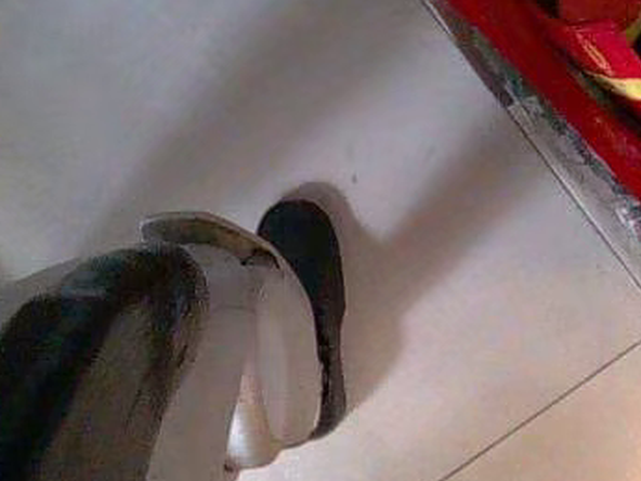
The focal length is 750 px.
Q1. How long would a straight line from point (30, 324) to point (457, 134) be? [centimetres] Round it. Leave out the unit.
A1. 59

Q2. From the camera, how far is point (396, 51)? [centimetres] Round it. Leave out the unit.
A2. 63

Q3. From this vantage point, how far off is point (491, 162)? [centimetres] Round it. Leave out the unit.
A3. 64

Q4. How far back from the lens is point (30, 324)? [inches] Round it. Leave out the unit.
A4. 3

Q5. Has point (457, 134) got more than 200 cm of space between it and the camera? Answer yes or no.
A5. No.

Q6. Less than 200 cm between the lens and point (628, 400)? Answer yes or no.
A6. Yes.

